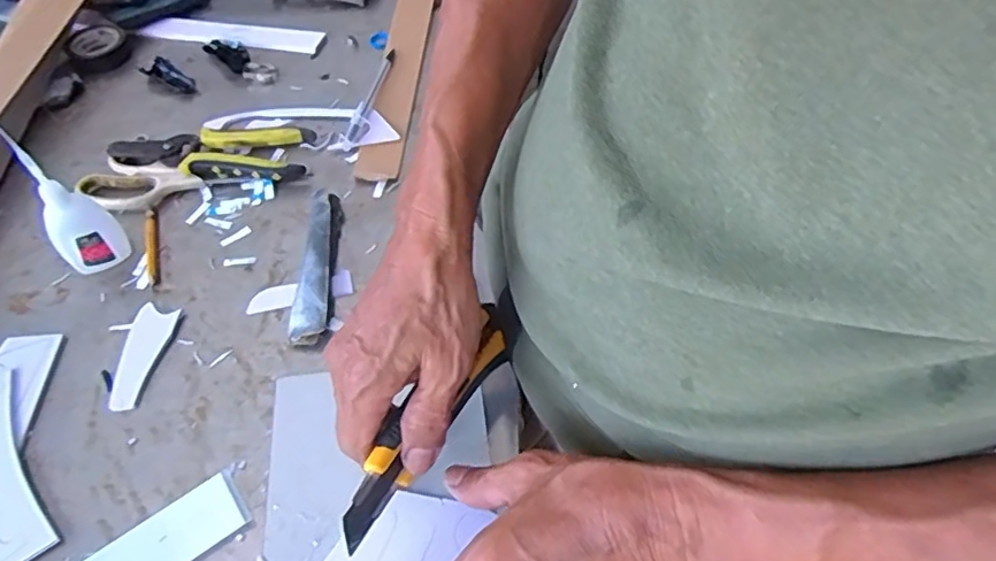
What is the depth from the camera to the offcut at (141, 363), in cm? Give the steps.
Edge pixels: (160, 312), (111, 410)
Physical span across the view ≈ 7.8 cm
Span in the image = √((160 - 111)² + (410 - 312)²) = 110 px
Focal length ≈ 650 px
Depth = focal length · physical span / span in the image = 650 · 7.8 / 110 = 46.1 cm
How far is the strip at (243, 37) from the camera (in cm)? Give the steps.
Edge pixels: (146, 26), (322, 45)
Physical span across the view ≈ 18.6 cm
Span in the image = √((322 - 146)² + (45 - 26)²) = 177 px
Depth = focal length · physical span / span in the image = 650 · 18.6 / 177 = 68.3 cm
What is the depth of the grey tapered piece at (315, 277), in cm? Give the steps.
Edge pixels: (334, 194), (304, 346)
Physical span across the view ≈ 11.9 cm
Span in the image = √((334 - 304)² + (346 - 194)²) = 155 px
Depth = focal length · physical span / span in the image = 650 · 11.9 / 155 = 49.9 cm
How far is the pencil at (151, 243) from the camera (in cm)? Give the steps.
Edge pixels: (150, 208), (153, 287)
Physical span across the view ≈ 6.2 cm
Span in the image = √((153 - 150)² + (287 - 208)²) = 79 px
Depth = focal length · physical span / span in the image = 650 · 6.2 / 79 = 51.0 cm
